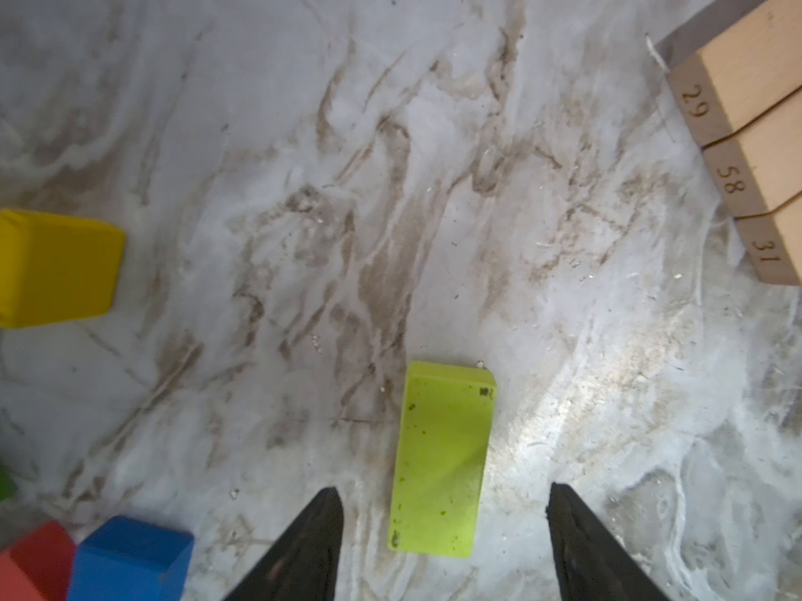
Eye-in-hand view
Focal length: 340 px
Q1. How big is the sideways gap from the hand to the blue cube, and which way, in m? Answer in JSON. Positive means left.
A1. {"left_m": 0.11}

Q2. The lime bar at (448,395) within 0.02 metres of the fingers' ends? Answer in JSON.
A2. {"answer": false}

